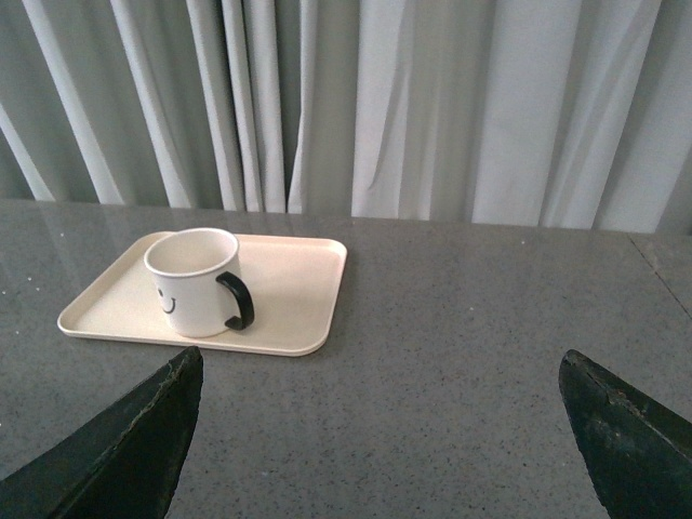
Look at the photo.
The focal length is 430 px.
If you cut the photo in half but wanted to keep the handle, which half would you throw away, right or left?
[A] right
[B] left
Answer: [A] right
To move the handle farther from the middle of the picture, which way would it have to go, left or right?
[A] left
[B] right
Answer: [A] left
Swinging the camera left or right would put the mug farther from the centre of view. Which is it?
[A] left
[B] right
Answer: [B] right
